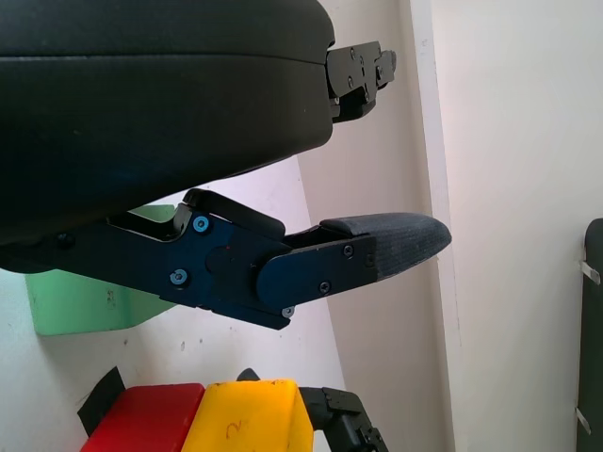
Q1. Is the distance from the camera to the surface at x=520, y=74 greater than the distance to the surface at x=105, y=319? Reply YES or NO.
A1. YES

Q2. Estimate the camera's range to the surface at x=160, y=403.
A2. 18.0 cm

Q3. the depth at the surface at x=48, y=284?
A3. 14.8 cm

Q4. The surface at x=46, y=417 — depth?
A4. 15.4 cm

